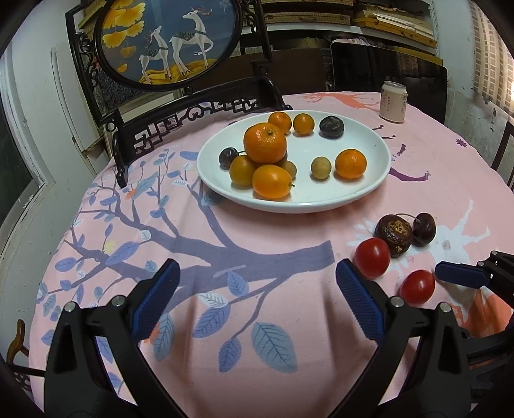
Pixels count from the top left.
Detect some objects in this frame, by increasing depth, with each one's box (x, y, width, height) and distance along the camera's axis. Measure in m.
- red cherry tomato: [354, 238, 36, 41], 0.127 m
- dark brown dried fruit: [374, 214, 38, 44], 0.142 m
- white plate: [197, 110, 194, 104], 0.206 m
- dark brown dried fruit: [319, 115, 25, 24], 0.283 m
- white beverage can: [379, 81, 29, 42], 0.300 m

